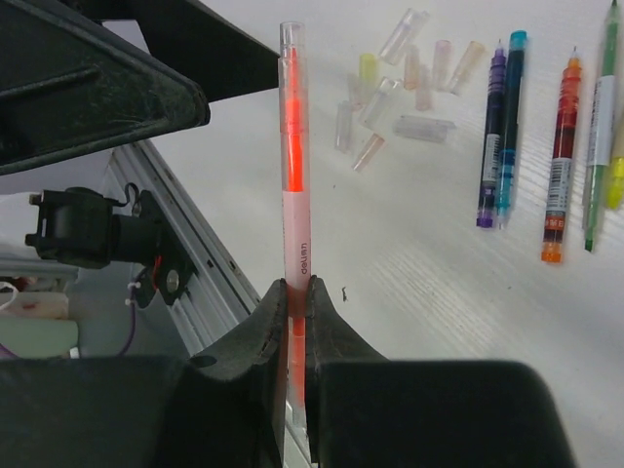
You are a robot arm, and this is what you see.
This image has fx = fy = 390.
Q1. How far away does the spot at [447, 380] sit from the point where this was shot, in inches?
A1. 1.3 in

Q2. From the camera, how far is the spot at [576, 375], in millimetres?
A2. 197 mm

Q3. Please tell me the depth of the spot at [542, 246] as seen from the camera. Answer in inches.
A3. 8.4 in

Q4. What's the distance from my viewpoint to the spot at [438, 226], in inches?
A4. 10.2 in

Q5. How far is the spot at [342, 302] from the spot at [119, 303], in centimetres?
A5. 42.3 cm

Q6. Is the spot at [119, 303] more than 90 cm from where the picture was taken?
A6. no

